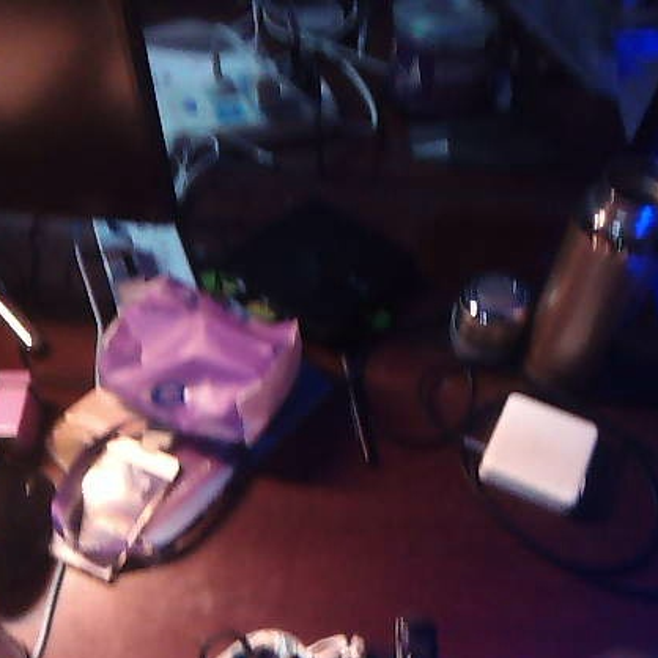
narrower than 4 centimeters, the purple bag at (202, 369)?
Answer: no
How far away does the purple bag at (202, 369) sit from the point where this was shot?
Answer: 54.5 centimeters
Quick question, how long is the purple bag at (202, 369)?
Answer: 14.7 centimeters
